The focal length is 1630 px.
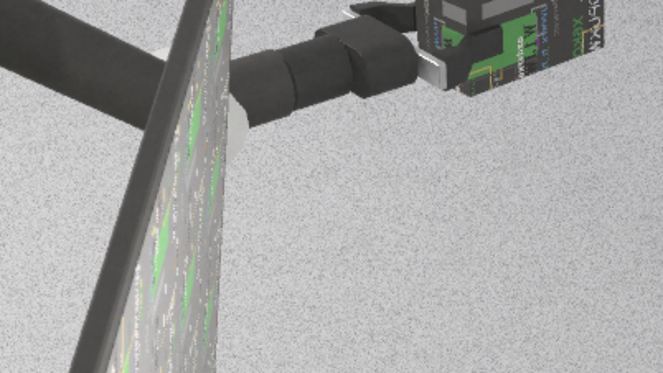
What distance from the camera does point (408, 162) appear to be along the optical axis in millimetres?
2880

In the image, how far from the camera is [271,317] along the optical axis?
8.194ft

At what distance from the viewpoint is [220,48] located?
2.241ft

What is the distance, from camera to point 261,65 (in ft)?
3.571
